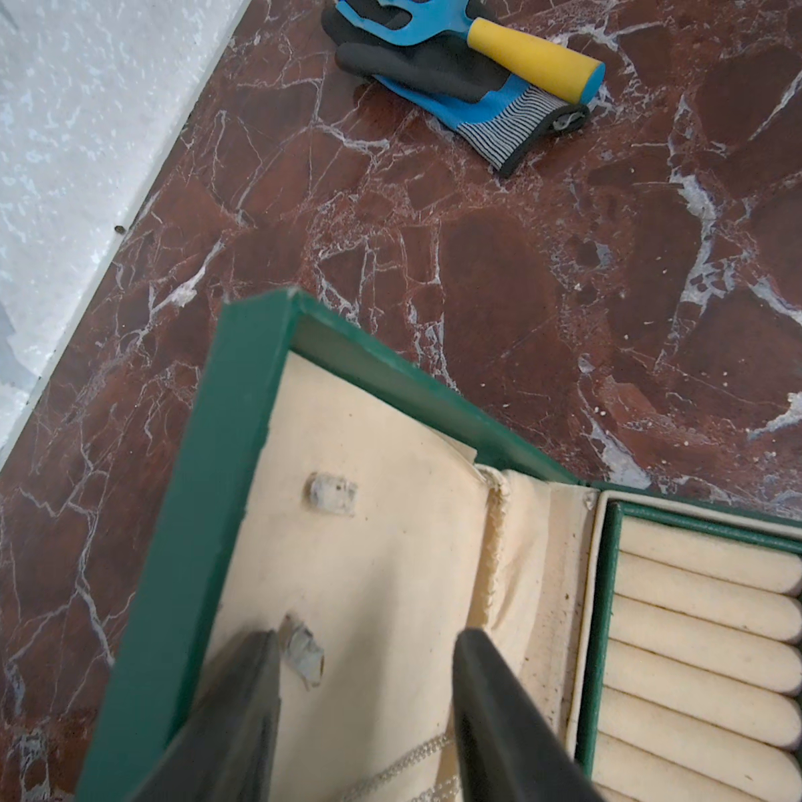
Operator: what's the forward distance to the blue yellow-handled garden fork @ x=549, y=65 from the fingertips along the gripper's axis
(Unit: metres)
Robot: Roughly 0.307 metres ahead of the tips.
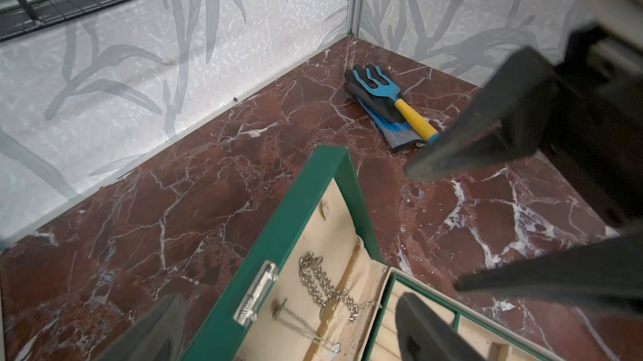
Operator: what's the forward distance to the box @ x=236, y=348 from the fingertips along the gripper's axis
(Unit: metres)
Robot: Roughly 0.009 metres ahead of the tips.
